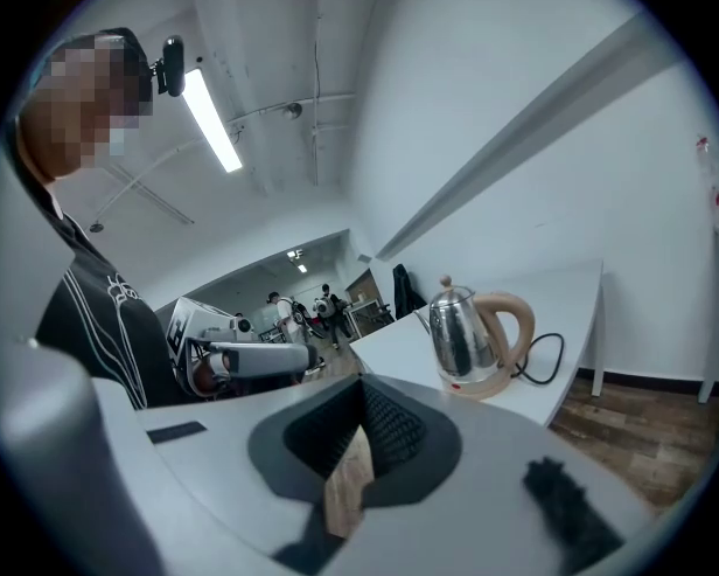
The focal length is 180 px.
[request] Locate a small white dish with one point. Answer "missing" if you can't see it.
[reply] missing
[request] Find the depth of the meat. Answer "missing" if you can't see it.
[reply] missing
[request] From this vantage point, how far off is the spot at pixel [204, 209]?
[reply] The spot at pixel [204, 209] sits about 2.31 m away.
[request] Is a kettle in the frame?
[reply] yes
